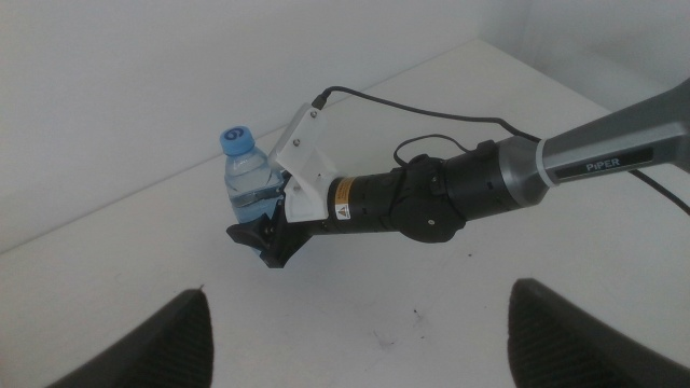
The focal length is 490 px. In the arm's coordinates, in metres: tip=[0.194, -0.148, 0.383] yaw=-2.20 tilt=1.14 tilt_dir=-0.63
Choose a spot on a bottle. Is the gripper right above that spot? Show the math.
Bottle: at (247, 178)
Where the gripper would land: below the image
Offset right in the image ≈ -0.096 m
Offset up in the image ≈ 0.268 m
Image right, in the arm's axes = (cos(yaw), sin(yaw)) = (cos(-2.20), sin(-2.20)) = (-0.589, -0.808)
Image up, in the arm's axes = (-sin(yaw), cos(yaw)) = (0.808, -0.589)
Move = offset right · image right + offset up · image up = -0.096 · (-0.589, -0.808) + 0.268 · (0.808, -0.589) = (0.273, -0.080) m
New position = tip + move = (0.194, -0.148) + (0.273, -0.080) = (0.467, -0.228) m
Distance to move = √(0.273² + (-0.080)²) = 0.284 m
Lined up (within 0.02 m)? 0.284 ≥ 0.02, so no
